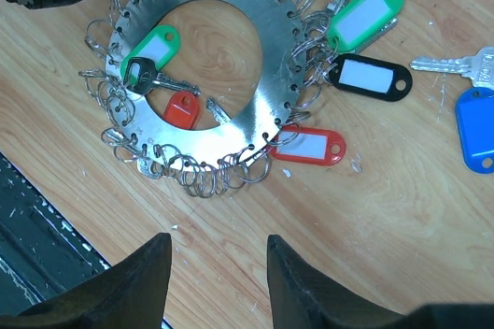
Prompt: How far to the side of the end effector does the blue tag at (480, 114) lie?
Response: right by 14.4 centimetres

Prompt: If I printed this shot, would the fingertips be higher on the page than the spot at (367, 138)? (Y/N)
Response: N

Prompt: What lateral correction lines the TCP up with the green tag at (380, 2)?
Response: right by 9.2 centimetres

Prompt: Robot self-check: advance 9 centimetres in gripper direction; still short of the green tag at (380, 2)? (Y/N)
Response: Y

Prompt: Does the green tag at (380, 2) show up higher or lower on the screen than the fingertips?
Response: higher

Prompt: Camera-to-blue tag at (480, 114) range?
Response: about 20.0 centimetres

